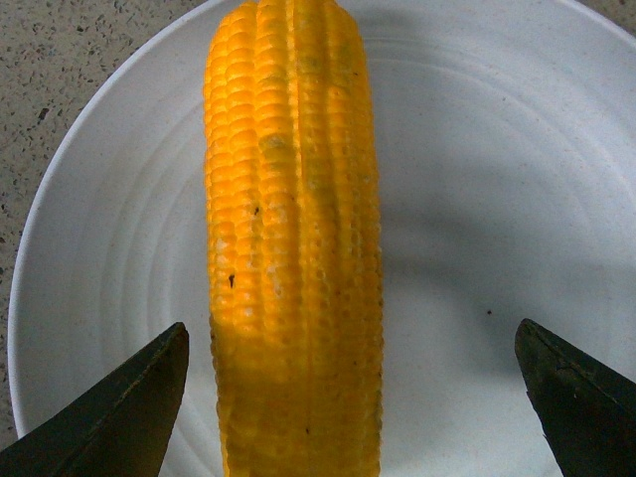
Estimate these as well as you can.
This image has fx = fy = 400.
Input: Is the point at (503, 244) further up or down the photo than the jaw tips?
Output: The point at (503, 244) is further up in the photo.
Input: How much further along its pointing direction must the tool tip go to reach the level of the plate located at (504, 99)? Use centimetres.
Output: 6.6 cm.
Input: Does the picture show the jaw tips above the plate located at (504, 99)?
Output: No.
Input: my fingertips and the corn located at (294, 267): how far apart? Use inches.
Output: It measures 1.0 in.
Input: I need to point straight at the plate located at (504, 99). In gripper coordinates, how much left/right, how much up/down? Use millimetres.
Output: It's 56 mm to the right and 45 mm up in the gripper's frame.
